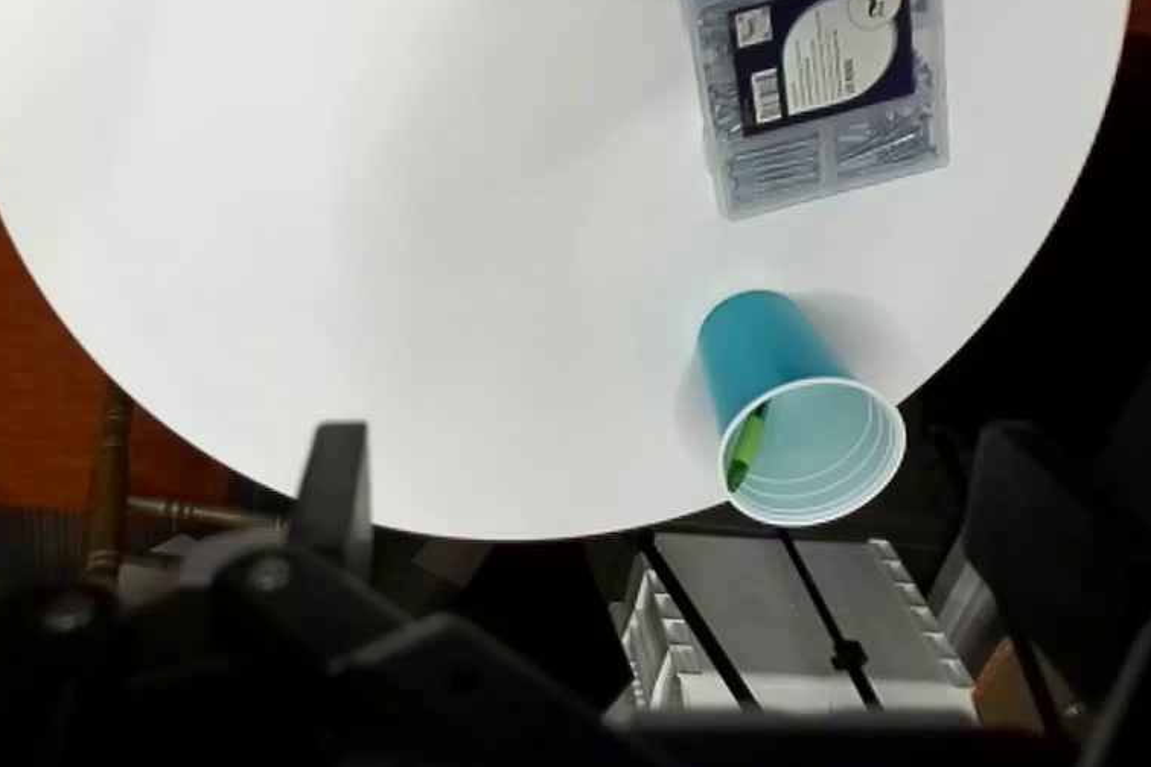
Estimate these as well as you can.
Tip to tip, the light blue cup seen at <836, 432> measures about 12.5 cm.
The estimated width of the light blue cup seen at <836, 432> is 8.4 cm.
The camera depth at the green pen seen at <755, 422> is 59.8 cm.
From the green pen seen at <755, 422> to the light blue cup seen at <836, 432> it is 5.0 cm.
